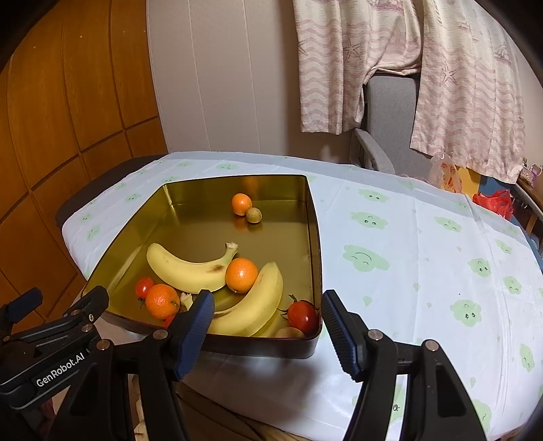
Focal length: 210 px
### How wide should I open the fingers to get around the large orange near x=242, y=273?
33 millimeters

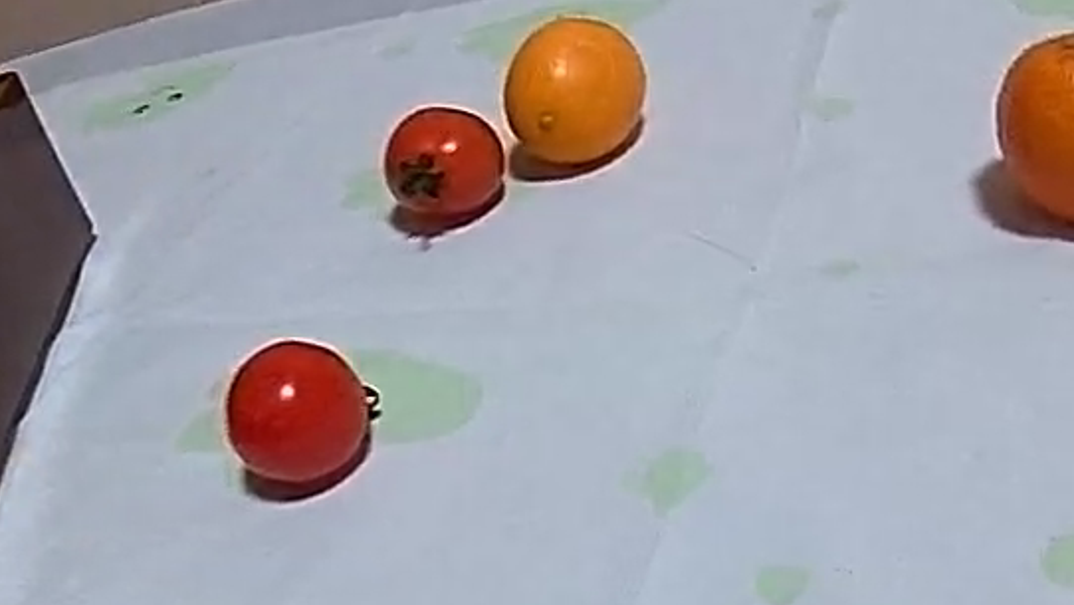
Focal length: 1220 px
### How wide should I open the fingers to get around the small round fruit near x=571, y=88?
35 millimeters

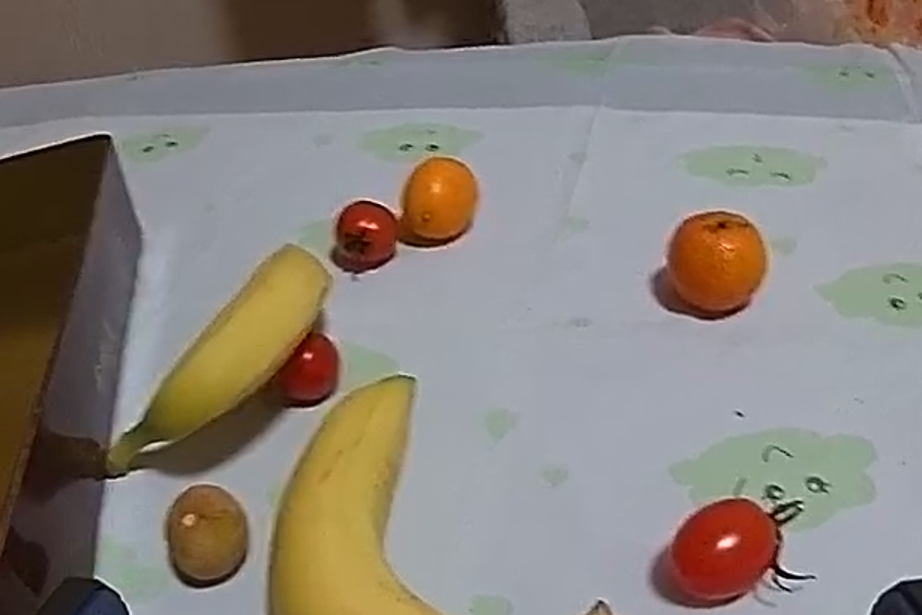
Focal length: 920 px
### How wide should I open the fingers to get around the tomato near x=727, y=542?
32 millimeters

